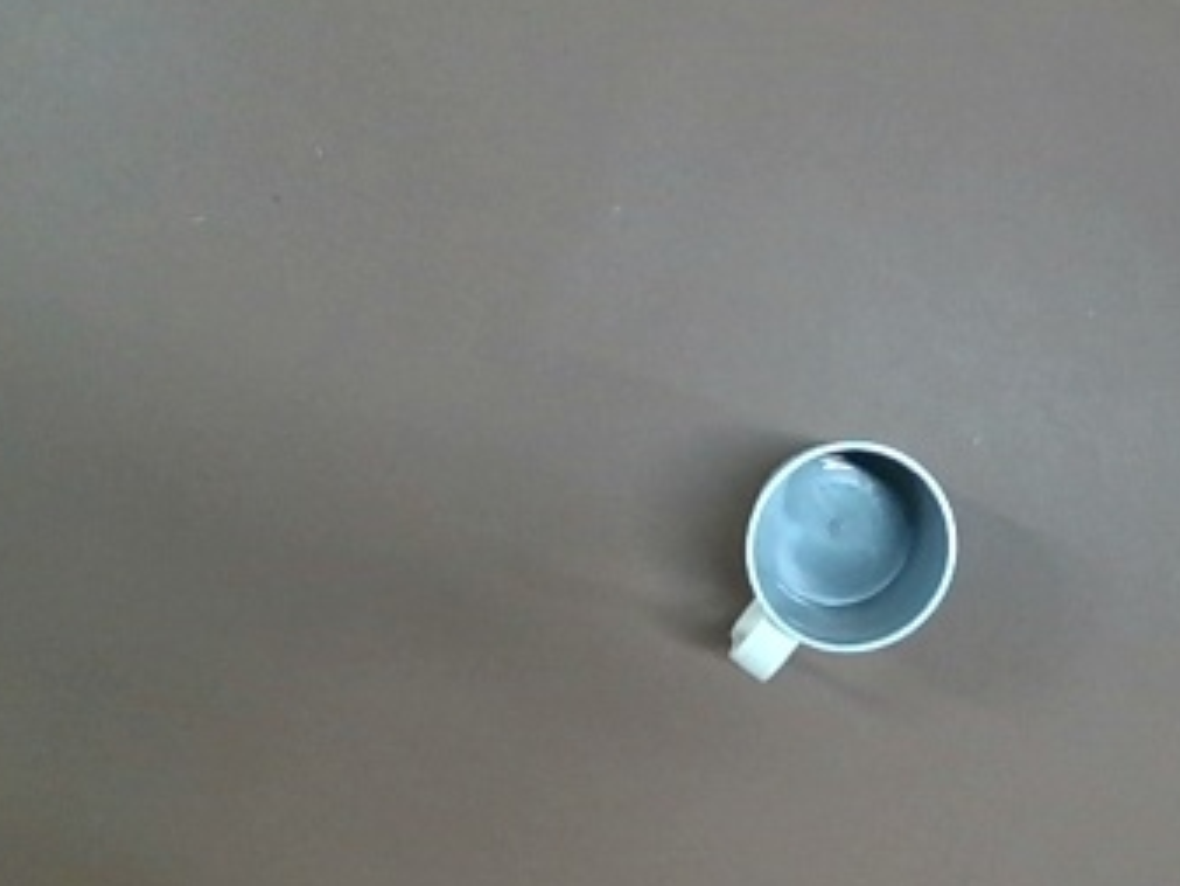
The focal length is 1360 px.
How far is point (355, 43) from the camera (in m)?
0.601
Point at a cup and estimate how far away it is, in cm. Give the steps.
Location: (852, 534)
Endpoints: (835, 650), (867, 442)
Span in pixels = √((867 − 835)² + (650 − 442)²) = 210 px
Actual span ≈ 9.3 cm
Depth = focal length × actual span ÷ span in pixels = 1360 × 9.3 ÷ 210 = 60.2 cm
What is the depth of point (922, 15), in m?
0.607
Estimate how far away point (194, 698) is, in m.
0.622
